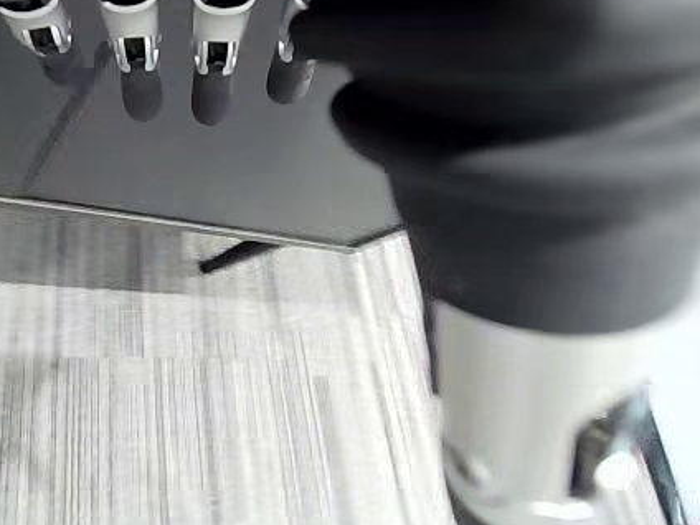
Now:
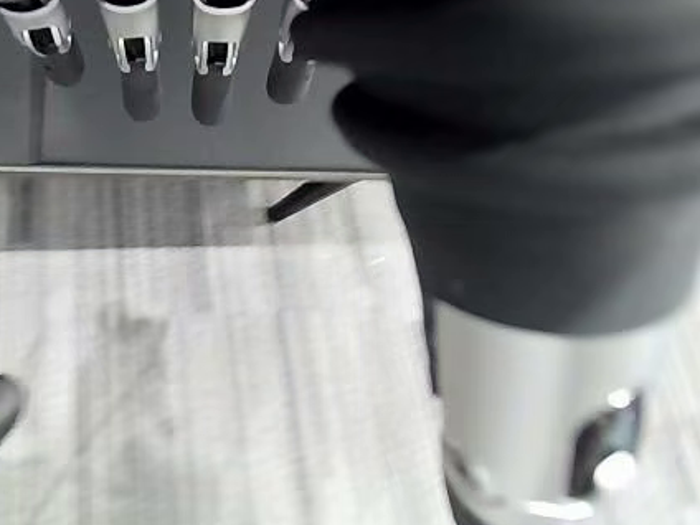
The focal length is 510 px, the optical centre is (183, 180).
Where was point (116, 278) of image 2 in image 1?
[53, 315]
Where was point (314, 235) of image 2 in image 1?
[239, 290]
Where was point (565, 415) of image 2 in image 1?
on the gripper
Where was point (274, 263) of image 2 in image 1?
[203, 312]
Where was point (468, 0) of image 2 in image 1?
on the gripper
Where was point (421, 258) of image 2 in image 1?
on the gripper
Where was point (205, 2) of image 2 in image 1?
on the gripper
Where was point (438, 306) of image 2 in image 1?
on the gripper
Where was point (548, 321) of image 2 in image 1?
on the gripper
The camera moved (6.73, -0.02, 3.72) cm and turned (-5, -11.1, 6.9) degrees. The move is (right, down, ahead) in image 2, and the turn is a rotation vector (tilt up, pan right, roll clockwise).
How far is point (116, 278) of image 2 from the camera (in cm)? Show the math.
Match in image 1: (53, 315)
Lens distortion: small
With the camera's turn undone = (53, 315) rotated by (5, 11.1, -6.9) degrees = (169, 273)
Disparity in x = 169 - 116 = 53 px
Pixels from centre = 169 - 183 = -14 px
Depth = (focal length * move right - pixels from centre * move ahead) / disparity = (510 * 6.73 - (-14) * 3.72) / 53 = (3432.3 - (-52.08)) / 53 = 3484.38 / 53 = 65.7 cm
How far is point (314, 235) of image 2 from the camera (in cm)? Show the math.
Match in image 1: (239, 290)
Lens distortion: small
With the camera's turn undone = (239, 290) rotated by (5, 11.1, -6.9) degrees = (351, 234)
Disparity in x = 351 - 314 = 37 px
Pixels from centre = 351 - 183 = 168 px
Depth = (focal length * move right - pixels from centre * move ahead) / disparity = (510 * 6.73 - 168 * 3.72) / 37 = (3432.3 - 624.96) / 37 = 2807.34 / 37 = 75.9 cm
